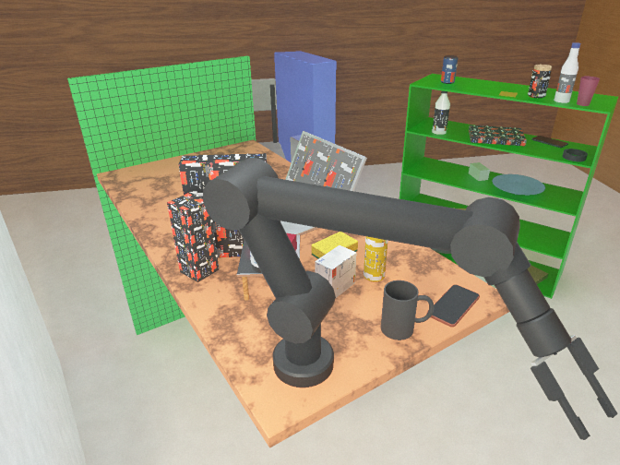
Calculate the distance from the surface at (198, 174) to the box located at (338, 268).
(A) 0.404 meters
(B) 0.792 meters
A
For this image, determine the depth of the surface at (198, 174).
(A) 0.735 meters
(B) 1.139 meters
B
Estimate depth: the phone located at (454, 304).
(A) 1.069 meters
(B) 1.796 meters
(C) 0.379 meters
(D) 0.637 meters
A
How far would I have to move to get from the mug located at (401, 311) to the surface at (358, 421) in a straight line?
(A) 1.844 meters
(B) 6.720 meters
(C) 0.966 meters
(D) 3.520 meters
C
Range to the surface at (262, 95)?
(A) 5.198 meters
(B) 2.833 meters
B
